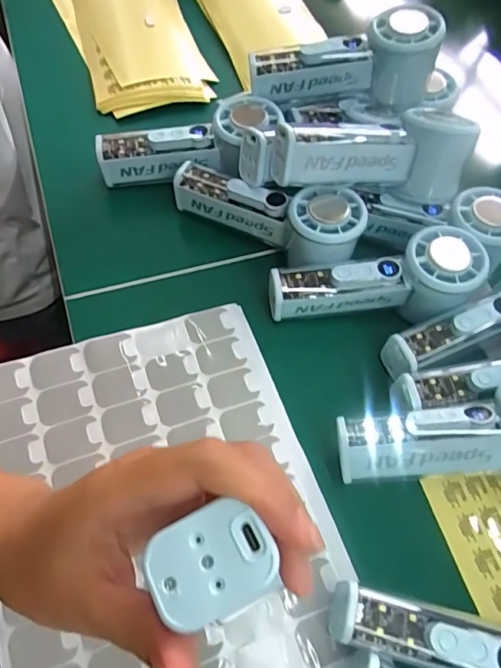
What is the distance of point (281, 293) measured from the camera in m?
0.342

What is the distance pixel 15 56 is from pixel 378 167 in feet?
1.353

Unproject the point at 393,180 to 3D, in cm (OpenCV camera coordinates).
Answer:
(11.0, -11.8, 36.4)

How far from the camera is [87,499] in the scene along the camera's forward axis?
0.167m

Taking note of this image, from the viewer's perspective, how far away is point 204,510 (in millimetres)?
152

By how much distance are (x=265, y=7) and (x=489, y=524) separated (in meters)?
0.624

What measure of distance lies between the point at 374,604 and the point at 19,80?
0.580m

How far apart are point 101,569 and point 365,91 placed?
41.2cm

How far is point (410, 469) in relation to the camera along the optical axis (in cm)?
29.5

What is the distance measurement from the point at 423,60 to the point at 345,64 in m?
0.063

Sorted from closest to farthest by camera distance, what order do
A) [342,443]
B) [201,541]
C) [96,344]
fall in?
[201,541] < [342,443] < [96,344]

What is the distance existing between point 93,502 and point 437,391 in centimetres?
23.6

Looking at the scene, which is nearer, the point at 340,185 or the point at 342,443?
the point at 342,443

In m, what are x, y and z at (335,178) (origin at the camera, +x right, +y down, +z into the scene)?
(0.063, -0.114, 0.349)

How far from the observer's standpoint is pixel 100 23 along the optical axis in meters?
0.521

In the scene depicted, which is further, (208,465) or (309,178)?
(309,178)

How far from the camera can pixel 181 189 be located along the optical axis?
15.16 inches

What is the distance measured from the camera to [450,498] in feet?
1.039

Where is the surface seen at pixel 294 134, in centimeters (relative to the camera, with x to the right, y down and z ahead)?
(3.0, -13.6, 32.3)

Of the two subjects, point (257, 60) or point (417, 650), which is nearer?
point (417, 650)

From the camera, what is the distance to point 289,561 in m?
0.167

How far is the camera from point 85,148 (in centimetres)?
44.6

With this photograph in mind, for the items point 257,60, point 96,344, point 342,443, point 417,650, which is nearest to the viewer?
point 417,650
